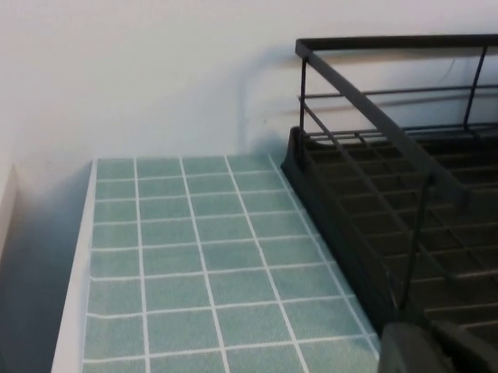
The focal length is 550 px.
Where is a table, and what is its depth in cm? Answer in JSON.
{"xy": [194, 299], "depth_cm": 40.6}
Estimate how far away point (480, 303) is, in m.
0.376
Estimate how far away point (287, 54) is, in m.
0.575
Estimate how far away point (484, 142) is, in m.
0.634
